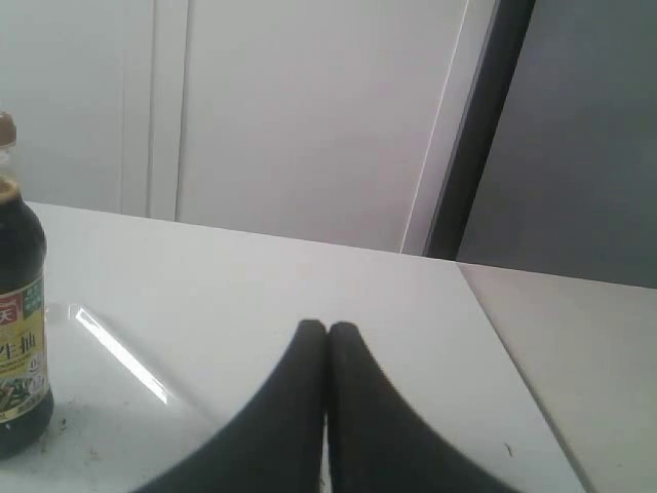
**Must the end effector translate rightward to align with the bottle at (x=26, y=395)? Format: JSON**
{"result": false}

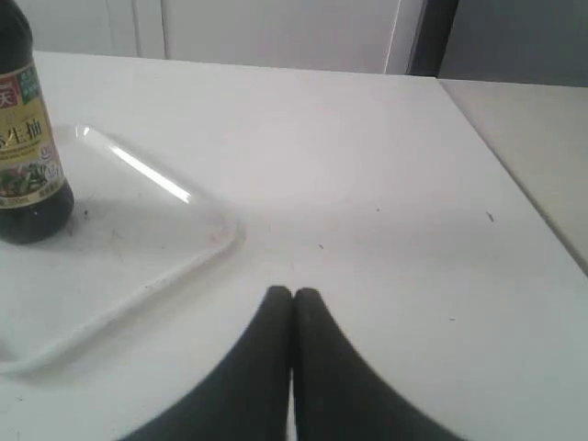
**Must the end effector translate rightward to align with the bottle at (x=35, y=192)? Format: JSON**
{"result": false}

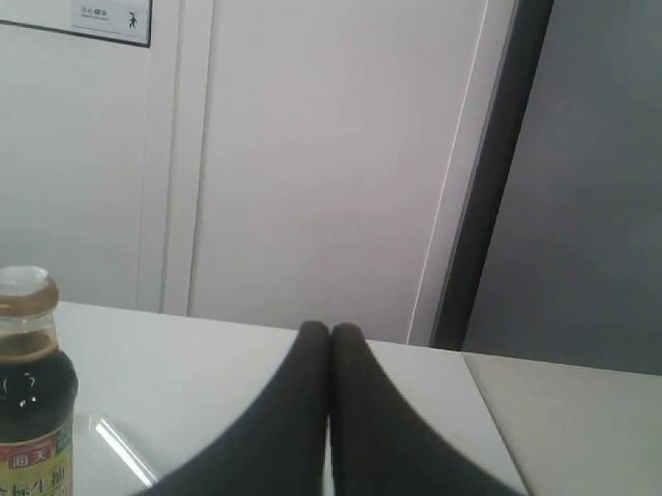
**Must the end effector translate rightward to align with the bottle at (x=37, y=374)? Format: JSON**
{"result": false}

